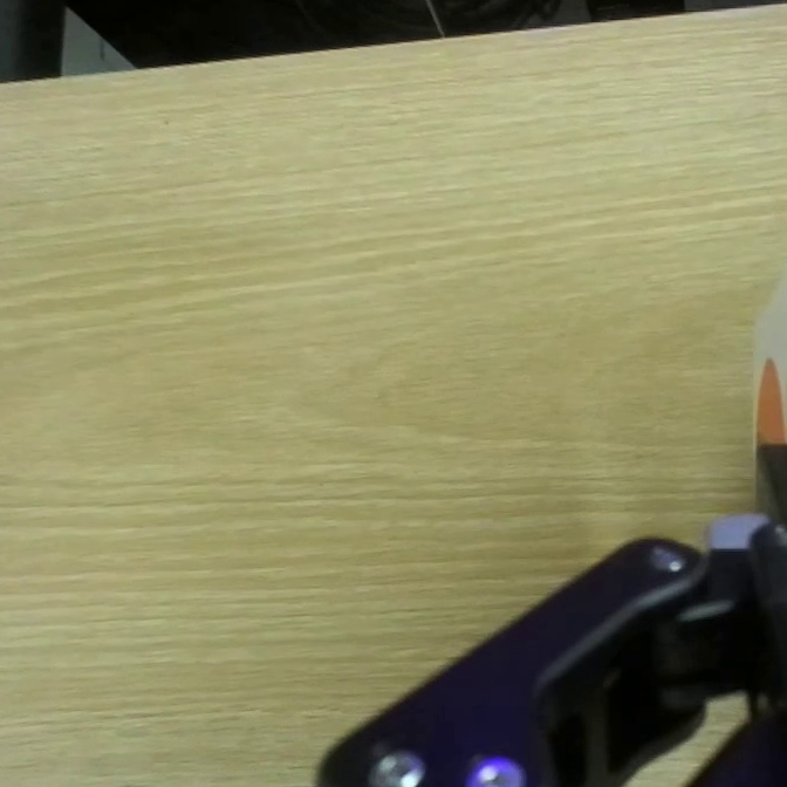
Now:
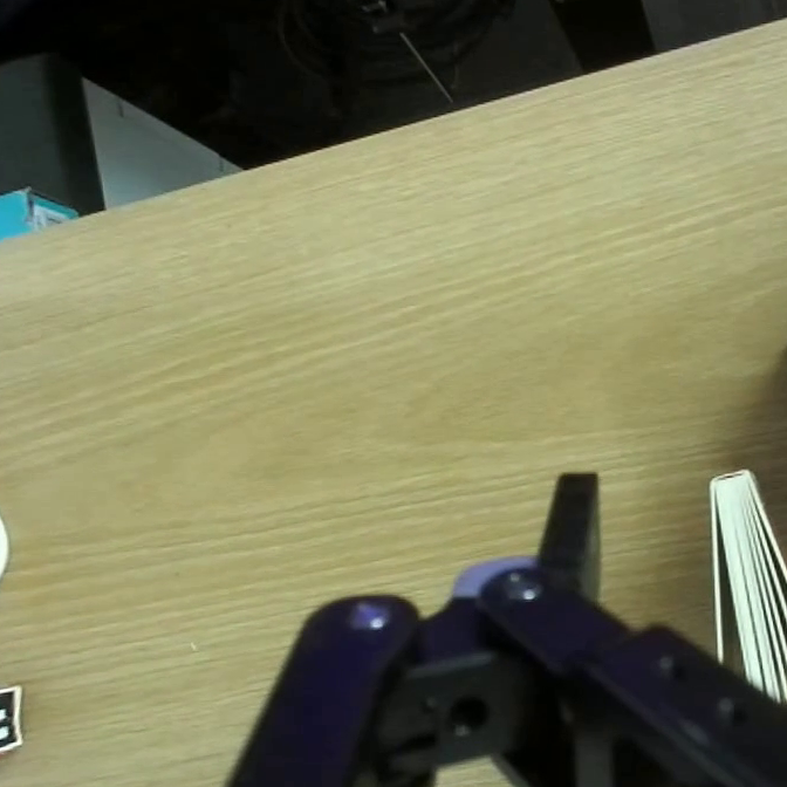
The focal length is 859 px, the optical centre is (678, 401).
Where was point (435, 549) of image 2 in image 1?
[338, 564]
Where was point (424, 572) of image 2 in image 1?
[318, 592]
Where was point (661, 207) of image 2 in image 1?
[707, 181]
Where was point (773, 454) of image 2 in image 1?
out of view
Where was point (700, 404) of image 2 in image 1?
[721, 427]
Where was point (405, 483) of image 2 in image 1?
[318, 470]
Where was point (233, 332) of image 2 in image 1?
[139, 248]
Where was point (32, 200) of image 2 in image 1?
out of view
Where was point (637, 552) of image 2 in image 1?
hidden
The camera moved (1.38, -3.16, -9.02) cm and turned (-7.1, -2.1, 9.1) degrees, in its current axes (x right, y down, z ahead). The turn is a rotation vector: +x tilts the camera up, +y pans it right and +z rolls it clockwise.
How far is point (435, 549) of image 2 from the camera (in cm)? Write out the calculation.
Same point in image 1: (338, 564)
Lens distortion: small
Without the rotation = (338, 564) rotated by (7.1, 2.1, -9.1) degrees = (401, 502)
Parallax in y = 502 - 549 = -47 px
Pixels from centre = 502 - 401 = 101 px
Depth = (focal length * move down - pixels from centre * move ahead) / parallax = (859 * (-3.16) - 101 * (-9.02)) / (-47) = (-2714.44 - (-911.02)) / (-47) = -1803.42 / (-47) = 38.4 cm
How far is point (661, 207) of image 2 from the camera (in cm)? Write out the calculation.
Same point in image 1: (707, 181)
Lens distortion: small
Without the rotation = (707, 181) rotated by (7.1, 2.1, -9.1) degrees = (695, 59)
Parallax in y = 59 - 207 = -148 px
Pixels from centre = 59 - 401 = -342 px
Depth = (focal length * move down - pixels from centre * move ahead) / parallax = (859 * (-3.16) - (-342) * (-9.02)) / (-148) = (-2714.44 - 3084.84) / (-148) = -5799.28 / (-148) = 39.2 cm
